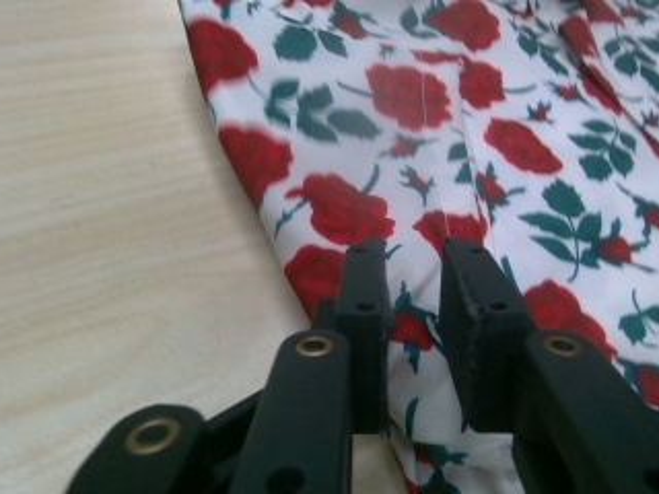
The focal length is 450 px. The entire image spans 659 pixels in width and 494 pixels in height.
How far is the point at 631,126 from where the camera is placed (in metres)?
0.190

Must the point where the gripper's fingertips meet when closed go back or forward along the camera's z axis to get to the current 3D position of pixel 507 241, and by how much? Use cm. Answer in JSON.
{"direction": "forward", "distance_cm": 3.9}

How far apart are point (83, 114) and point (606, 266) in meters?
0.191

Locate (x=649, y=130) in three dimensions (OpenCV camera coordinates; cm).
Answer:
(14.6, -5.3, 19.0)

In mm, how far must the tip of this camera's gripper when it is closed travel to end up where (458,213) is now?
46

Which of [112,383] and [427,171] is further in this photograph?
[427,171]

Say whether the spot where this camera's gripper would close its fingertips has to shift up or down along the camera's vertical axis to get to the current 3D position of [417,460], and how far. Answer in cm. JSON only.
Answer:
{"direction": "down", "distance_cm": 3.6}

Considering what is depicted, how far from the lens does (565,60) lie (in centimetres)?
21.0

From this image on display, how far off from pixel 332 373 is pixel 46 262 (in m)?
0.105

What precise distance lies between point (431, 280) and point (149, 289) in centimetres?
7.9

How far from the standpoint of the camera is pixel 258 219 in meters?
0.147

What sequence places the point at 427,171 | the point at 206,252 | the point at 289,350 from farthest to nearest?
1. the point at 427,171
2. the point at 206,252
3. the point at 289,350

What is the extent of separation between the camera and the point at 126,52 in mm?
182

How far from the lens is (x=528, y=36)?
214 millimetres

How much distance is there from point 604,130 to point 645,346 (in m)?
0.101

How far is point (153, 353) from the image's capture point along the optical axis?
0.121 meters

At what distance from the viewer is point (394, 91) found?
18.3cm

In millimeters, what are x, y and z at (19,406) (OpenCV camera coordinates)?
(-72, 38, 112)

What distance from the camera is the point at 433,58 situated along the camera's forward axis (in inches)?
7.74

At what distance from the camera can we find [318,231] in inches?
5.44

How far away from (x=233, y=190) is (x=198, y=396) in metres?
0.067

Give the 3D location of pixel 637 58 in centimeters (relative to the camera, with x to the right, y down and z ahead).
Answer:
(16.1, -9.9, 21.8)

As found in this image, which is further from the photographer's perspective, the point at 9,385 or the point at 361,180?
the point at 361,180

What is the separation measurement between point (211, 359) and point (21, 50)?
143mm

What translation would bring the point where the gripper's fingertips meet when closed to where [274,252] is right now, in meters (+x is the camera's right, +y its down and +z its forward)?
(-0.037, -0.006, 0.029)

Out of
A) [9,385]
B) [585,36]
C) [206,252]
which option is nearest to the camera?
[9,385]

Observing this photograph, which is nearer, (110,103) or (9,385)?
(9,385)
